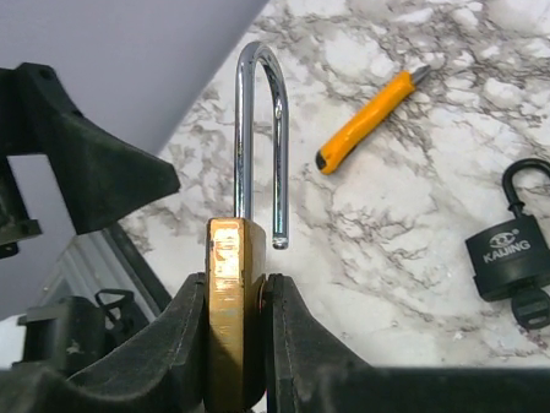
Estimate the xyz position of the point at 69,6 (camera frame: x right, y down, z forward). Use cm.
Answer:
(-25.4, -24.6, 59.2)

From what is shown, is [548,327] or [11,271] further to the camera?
[11,271]

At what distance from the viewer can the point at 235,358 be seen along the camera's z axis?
10.9cm

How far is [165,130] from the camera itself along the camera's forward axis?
0.744 metres

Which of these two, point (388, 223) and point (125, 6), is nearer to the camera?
point (388, 223)

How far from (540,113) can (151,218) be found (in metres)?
0.474

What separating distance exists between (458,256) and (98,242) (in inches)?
20.49

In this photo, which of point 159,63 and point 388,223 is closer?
point 388,223

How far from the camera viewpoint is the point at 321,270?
0.463 m

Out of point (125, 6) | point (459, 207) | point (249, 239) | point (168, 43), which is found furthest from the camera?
point (168, 43)

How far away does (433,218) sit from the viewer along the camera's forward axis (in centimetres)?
41.7

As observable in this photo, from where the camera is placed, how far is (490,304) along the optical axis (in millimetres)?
364

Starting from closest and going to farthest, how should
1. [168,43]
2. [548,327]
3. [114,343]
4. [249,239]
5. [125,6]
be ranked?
1. [249,239]
2. [548,327]
3. [114,343]
4. [125,6]
5. [168,43]

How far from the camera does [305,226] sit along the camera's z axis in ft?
1.623

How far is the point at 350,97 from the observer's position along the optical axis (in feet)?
1.726

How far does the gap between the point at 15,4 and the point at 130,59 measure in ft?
0.500

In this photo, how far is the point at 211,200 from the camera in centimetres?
59.6

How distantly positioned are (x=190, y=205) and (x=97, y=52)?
0.240 m

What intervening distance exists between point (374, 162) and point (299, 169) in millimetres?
88

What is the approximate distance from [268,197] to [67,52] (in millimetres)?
328

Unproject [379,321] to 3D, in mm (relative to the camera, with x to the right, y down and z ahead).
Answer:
(89, 99, 409)

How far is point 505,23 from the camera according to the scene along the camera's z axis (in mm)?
451

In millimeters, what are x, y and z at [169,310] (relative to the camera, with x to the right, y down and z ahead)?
(-24, 24, 108)
